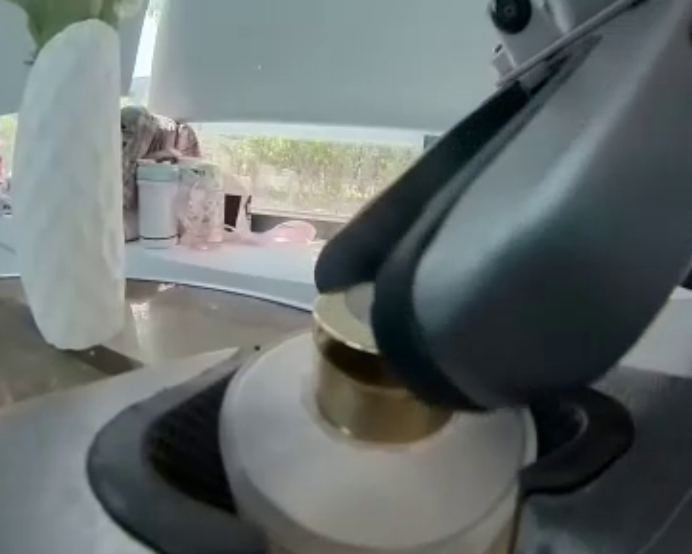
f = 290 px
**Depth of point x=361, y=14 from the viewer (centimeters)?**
Maybe 51 centimeters.

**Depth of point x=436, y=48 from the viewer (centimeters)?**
Maybe 52 centimeters.

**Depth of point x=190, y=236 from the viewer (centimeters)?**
Maybe 60 centimeters.

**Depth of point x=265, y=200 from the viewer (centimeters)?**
Maybe 84 centimeters.

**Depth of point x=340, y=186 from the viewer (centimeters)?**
Maybe 80 centimeters.

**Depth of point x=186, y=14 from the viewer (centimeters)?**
Maybe 55 centimeters.

